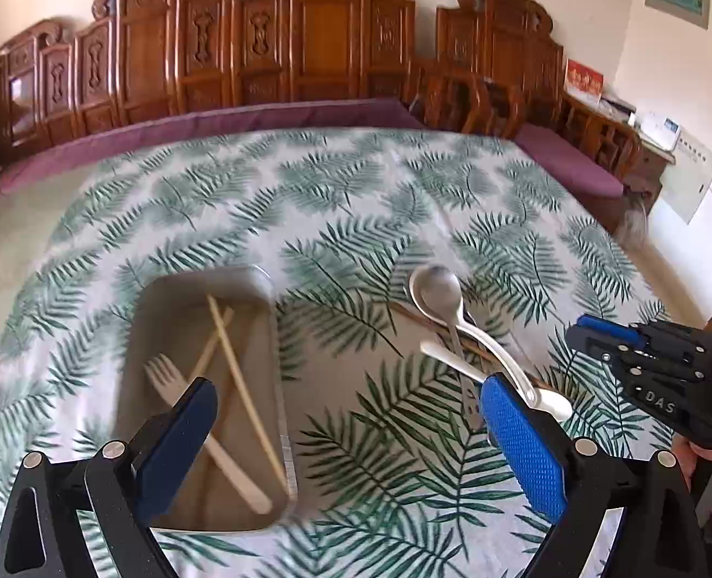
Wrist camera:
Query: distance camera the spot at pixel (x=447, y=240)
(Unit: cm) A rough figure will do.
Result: 41 centimetres.
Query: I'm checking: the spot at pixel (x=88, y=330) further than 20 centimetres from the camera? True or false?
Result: True.
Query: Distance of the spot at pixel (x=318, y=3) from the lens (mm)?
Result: 900 millimetres.
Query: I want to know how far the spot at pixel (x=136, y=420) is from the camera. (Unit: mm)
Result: 195 millimetres.
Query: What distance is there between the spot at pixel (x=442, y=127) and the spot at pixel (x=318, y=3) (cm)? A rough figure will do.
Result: 70 centimetres.
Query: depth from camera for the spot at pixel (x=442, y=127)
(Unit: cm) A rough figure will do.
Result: 94 centimetres.
